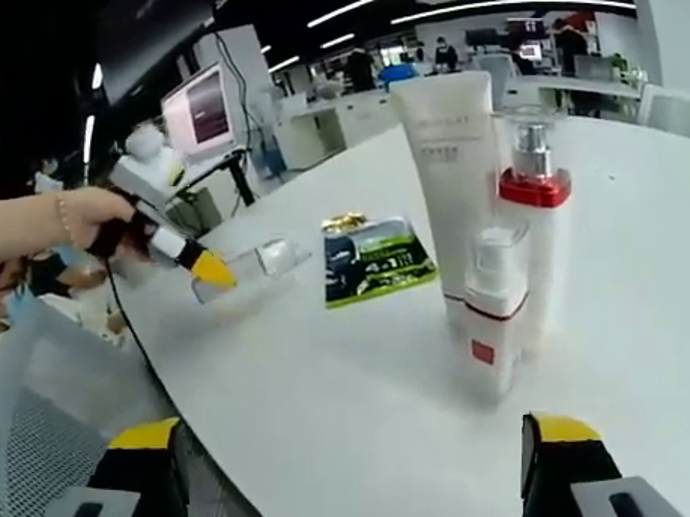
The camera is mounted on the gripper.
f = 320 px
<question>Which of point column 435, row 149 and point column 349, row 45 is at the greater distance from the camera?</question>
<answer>point column 349, row 45</answer>
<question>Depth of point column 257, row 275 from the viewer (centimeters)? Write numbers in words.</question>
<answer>thirty-five centimetres</answer>
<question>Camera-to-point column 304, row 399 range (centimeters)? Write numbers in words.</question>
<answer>twenty-three centimetres</answer>
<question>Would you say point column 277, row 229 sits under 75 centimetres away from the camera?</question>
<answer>yes</answer>
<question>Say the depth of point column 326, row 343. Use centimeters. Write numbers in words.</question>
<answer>twenty-eight centimetres</answer>
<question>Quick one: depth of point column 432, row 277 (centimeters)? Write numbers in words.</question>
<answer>thirty-one centimetres</answer>
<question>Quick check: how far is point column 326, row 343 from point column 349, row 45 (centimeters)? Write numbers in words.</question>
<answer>five hundred sixty-seven centimetres</answer>
